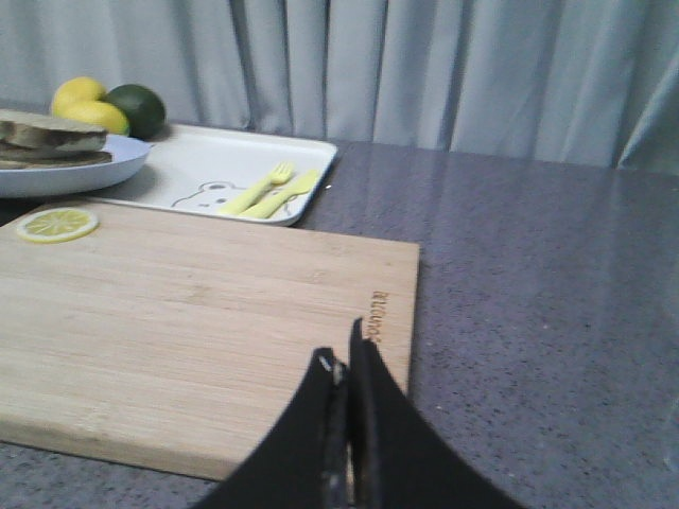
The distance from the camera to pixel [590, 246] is 495mm.
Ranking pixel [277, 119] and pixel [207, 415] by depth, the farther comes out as pixel [277, 119].
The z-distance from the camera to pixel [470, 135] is 736mm.
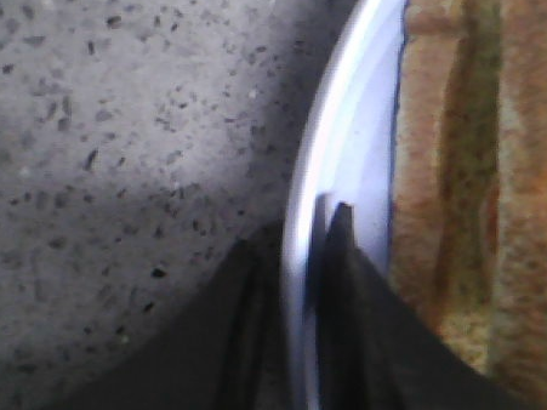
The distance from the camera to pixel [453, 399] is 70mm.
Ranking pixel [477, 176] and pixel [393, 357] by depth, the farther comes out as pixel [477, 176].
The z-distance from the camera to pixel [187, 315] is 91mm.
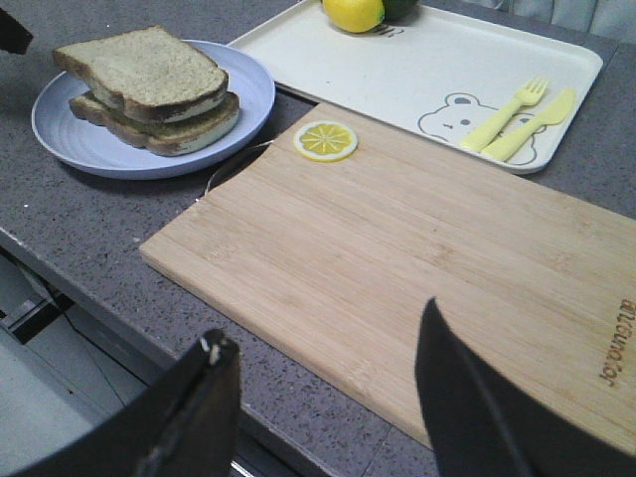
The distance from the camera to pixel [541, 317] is 317mm.
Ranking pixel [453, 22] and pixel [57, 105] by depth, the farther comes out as pixel [453, 22].
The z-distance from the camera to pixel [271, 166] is 422mm.
